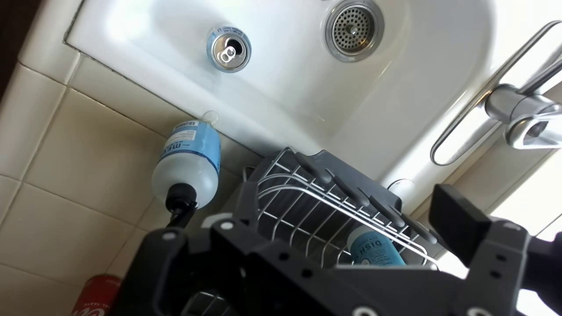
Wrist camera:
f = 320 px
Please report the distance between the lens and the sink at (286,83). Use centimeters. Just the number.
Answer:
60.6
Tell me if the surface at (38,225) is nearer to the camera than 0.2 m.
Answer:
No
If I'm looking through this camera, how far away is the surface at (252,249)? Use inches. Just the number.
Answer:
3.7
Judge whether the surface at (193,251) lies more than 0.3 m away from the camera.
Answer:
No
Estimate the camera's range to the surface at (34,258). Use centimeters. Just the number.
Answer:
47.9
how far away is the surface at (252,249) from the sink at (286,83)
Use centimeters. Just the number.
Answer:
53.9
